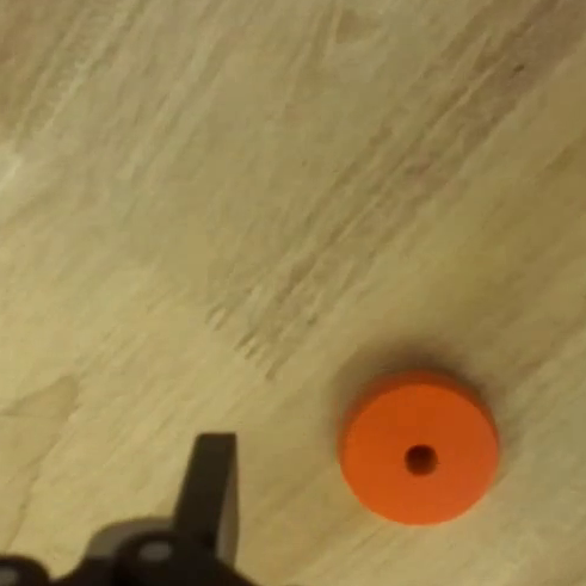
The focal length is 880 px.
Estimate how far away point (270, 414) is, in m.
0.211
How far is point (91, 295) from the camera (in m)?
0.205
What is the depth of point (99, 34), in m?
0.187
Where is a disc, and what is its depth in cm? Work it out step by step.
Pixel: (392, 460)
Endpoints: (338, 446), (499, 446)
Size in the image = 499 - 338 = 161 px
Physical size ~ 3.6 cm
Depth = focal length * physical size / size in the image = 880 * 3.6 / 161 = 19.7 cm
